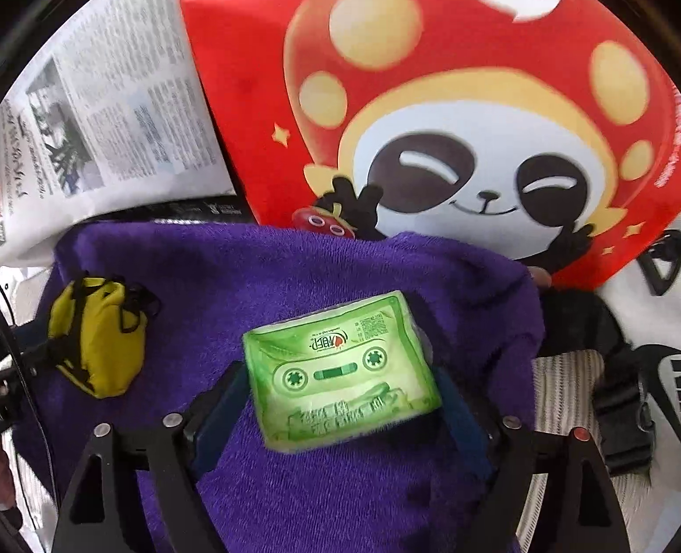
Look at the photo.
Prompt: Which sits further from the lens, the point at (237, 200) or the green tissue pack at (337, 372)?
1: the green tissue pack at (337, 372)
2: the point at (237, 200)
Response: 2: the point at (237, 200)

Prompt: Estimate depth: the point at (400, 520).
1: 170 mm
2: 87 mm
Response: 2: 87 mm

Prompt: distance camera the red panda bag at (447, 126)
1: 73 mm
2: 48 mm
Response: 1: 73 mm

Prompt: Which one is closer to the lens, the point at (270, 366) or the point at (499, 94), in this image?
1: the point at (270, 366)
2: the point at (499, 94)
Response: 2: the point at (499, 94)

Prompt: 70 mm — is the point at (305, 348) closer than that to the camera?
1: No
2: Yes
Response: 1: No

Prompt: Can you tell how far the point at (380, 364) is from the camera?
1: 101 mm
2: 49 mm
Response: 1: 101 mm

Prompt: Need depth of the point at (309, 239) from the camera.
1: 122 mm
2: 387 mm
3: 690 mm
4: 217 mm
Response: 1: 122 mm

